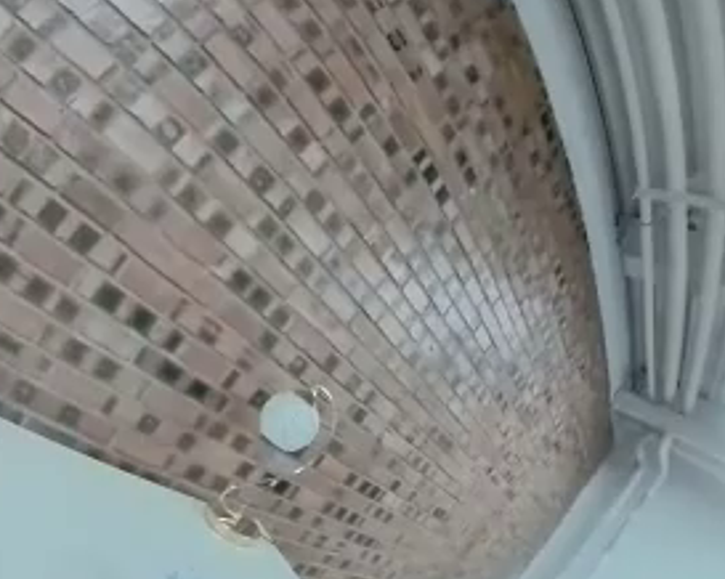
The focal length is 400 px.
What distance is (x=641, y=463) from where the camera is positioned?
8.753 feet

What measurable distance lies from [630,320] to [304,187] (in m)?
2.52

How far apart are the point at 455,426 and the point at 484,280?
0.56m

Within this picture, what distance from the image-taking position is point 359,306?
107.2 centimetres

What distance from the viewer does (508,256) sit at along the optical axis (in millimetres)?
1420

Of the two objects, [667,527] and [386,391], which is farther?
[667,527]

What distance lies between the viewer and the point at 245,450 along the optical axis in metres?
0.93

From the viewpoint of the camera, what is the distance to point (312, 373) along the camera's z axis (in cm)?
101.8

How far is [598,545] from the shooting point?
7.851 feet

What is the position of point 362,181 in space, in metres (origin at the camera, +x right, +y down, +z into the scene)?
(0.000, -0.259, 1.009)

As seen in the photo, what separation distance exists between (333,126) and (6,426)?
2.908 ft

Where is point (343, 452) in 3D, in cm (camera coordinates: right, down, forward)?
(-6.0, 48.6, 113.6)

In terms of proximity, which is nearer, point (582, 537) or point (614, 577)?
point (614, 577)

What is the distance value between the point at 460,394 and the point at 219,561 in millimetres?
1040

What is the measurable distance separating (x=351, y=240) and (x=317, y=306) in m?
0.18

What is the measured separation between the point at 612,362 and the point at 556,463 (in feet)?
2.57

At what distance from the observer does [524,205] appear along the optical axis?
1414 mm

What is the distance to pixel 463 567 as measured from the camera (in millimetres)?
1863

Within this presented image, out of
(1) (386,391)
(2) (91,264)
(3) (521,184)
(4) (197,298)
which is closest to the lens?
(2) (91,264)

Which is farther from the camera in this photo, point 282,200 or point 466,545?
point 466,545

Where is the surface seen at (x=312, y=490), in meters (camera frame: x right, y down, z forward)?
(-0.159, 0.590, 1.086)

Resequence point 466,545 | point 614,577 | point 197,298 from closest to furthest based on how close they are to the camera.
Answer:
1. point 197,298
2. point 466,545
3. point 614,577

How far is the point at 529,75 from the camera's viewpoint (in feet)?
4.26
